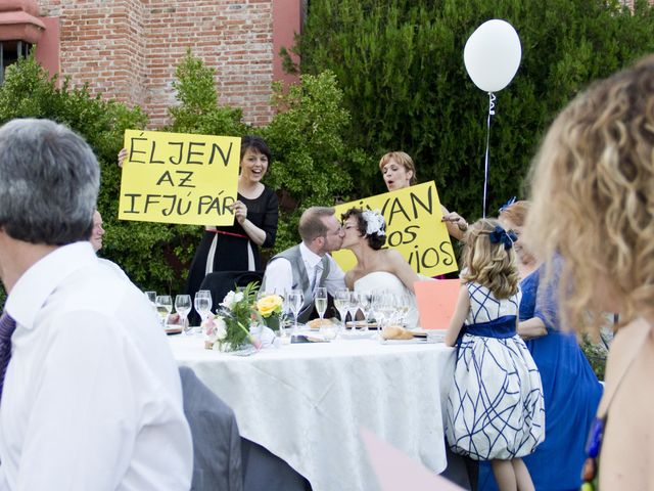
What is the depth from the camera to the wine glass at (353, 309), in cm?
423.8
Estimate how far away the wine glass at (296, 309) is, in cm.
418.8
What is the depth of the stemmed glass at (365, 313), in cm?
430.1
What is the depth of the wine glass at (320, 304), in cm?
432.8
